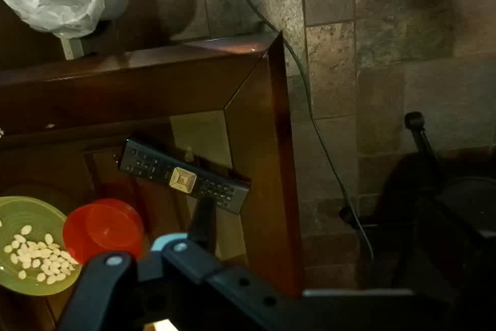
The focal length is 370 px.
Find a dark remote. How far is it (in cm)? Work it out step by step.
Position in the image: (184, 179)
Edge pixels: (122, 153), (244, 199)
Apparent size = √((244 - 122)² + (199 - 153)²) = 130 px
Real size ≈ 18.3 cm
Depth = focal length · real size / apparent size = 370 · 18.3 / 130 = 52.1 cm
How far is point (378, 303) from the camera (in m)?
0.093
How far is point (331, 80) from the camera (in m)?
1.296
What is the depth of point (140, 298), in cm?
11.1
